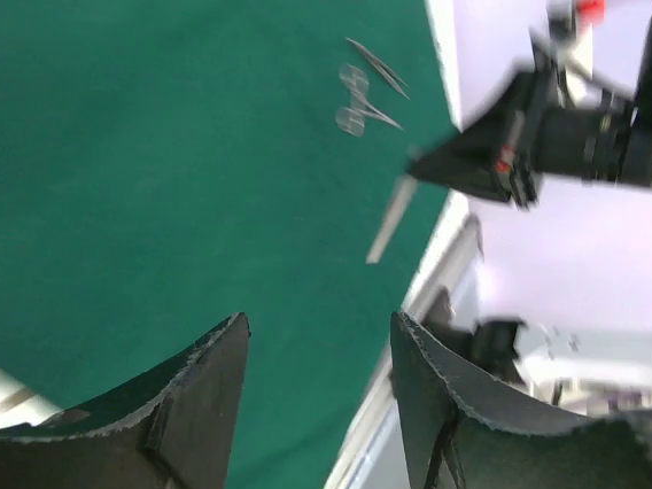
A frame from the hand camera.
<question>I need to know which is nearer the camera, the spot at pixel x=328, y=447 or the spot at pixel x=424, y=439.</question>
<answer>the spot at pixel x=424, y=439</answer>
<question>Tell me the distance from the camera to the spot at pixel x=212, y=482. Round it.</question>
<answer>10 centimeters</answer>
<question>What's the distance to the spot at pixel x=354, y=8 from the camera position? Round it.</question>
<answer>43 centimeters</answer>
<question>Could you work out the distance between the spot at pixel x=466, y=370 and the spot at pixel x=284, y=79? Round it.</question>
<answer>31 centimeters</answer>
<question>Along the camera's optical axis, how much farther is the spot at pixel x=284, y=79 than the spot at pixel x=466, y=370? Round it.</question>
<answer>26 centimeters</answer>
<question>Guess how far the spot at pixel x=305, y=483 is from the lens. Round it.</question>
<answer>43 centimeters</answer>
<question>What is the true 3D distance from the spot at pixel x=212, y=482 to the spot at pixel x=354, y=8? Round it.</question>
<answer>43 centimeters</answer>
